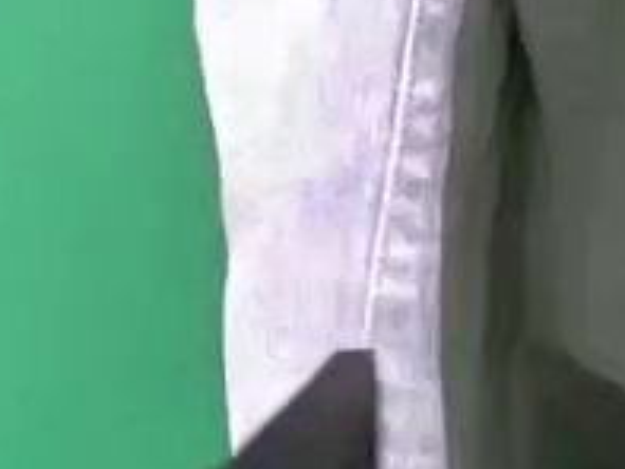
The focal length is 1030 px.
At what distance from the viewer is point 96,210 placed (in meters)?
0.252

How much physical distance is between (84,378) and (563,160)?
0.129 metres

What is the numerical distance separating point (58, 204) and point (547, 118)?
121mm

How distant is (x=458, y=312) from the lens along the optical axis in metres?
0.197

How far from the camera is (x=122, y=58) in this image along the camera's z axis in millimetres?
250

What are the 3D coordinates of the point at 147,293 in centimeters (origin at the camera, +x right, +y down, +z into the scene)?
(-4.0, 1.4, 25.2)

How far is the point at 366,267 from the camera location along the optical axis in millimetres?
207

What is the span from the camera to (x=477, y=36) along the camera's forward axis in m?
0.200

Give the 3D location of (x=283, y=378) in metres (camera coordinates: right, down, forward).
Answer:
(-0.006, 0.030, 0.214)

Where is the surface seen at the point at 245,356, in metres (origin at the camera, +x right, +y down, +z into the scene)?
(-0.014, 0.026, 0.220)

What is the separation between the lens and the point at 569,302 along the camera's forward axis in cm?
19.7

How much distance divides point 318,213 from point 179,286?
0.054 meters

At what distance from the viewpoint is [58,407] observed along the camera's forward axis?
0.839 feet

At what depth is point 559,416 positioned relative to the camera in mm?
89

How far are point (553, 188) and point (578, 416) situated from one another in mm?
119

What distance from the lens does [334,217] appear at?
0.211 metres

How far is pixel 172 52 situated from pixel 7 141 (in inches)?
1.82
